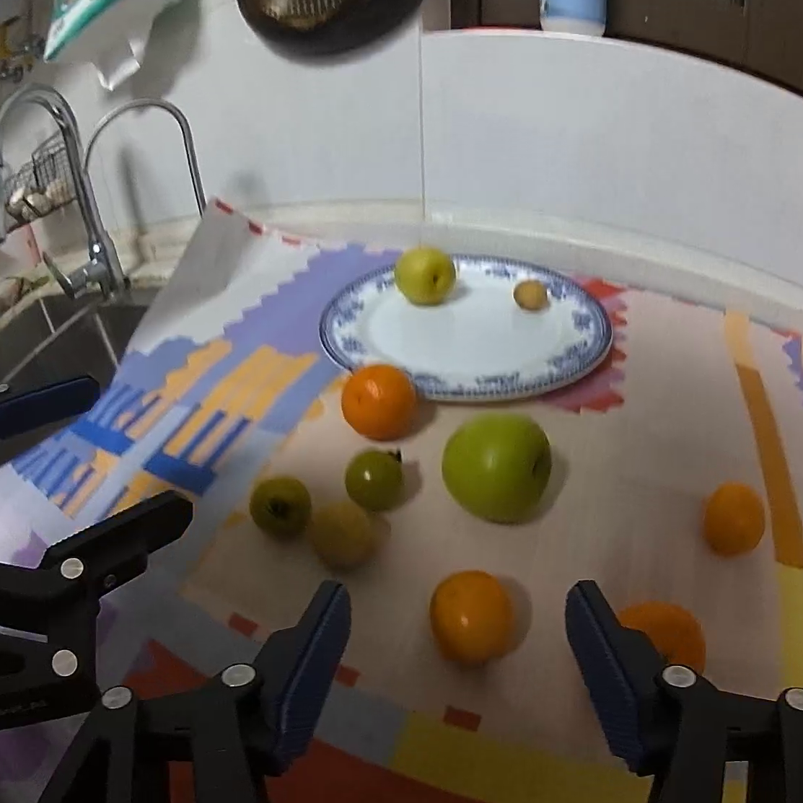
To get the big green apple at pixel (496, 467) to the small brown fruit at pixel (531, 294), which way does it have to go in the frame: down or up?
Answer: up
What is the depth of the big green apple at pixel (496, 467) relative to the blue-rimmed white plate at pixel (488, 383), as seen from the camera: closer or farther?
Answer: closer
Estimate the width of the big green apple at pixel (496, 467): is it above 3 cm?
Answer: yes
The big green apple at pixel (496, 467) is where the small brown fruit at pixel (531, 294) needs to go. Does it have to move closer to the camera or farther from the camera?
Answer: closer
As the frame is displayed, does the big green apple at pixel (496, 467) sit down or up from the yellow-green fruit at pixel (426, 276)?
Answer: down
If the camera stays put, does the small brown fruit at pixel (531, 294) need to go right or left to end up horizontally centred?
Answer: left
